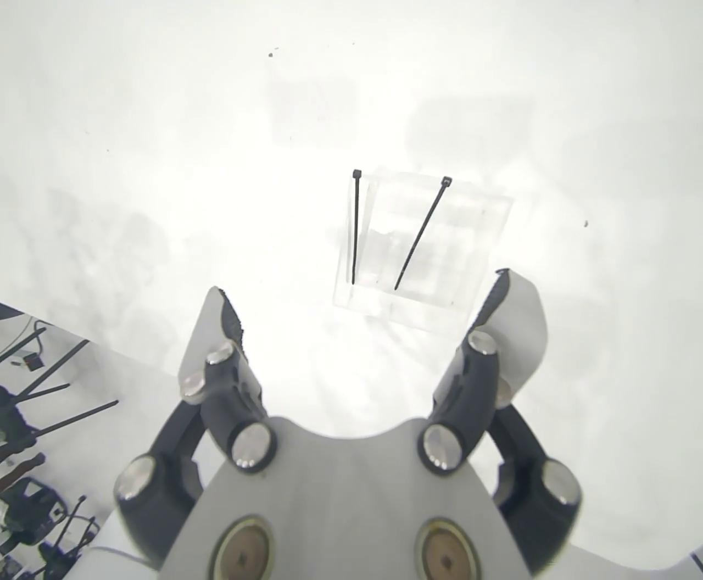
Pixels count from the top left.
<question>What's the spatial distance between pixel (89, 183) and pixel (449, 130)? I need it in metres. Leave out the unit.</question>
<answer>0.361</answer>
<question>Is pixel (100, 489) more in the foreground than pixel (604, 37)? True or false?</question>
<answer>False.</answer>
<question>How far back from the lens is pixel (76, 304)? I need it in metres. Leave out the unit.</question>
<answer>0.342</answer>
